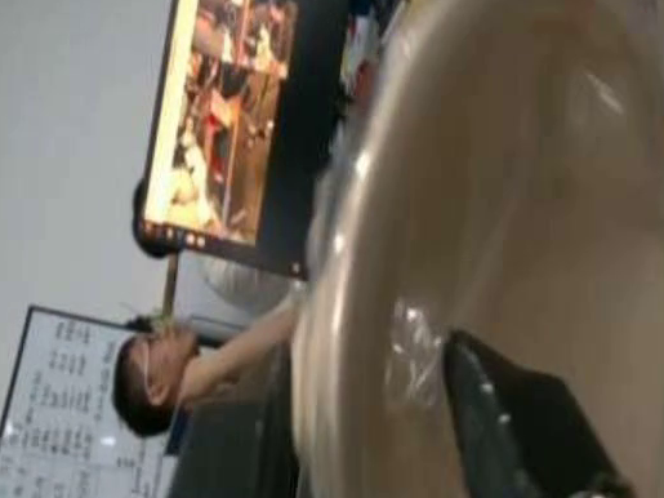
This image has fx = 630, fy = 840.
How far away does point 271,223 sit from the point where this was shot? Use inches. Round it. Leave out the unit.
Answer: 51
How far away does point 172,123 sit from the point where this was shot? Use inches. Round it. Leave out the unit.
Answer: 51
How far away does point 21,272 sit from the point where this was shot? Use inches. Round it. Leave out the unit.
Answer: 111
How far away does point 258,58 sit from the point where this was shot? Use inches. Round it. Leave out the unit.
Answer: 53
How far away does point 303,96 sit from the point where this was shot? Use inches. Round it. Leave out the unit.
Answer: 53
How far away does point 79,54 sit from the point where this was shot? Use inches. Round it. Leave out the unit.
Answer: 141
